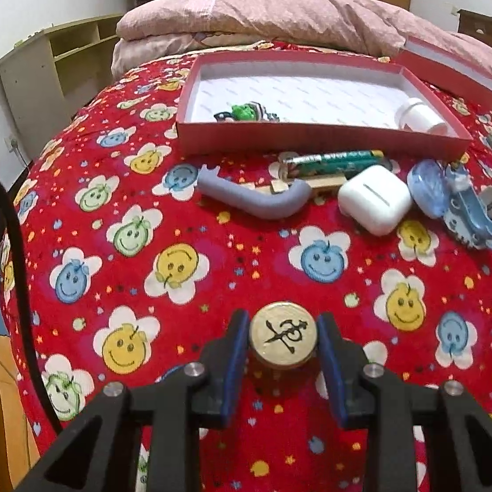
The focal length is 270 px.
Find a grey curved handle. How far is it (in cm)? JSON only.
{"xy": [268, 207], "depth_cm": 16.2}
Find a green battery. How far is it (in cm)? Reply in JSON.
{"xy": [353, 161], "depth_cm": 18.6}
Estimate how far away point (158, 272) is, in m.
0.150
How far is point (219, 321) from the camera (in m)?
0.139
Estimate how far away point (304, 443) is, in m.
0.105
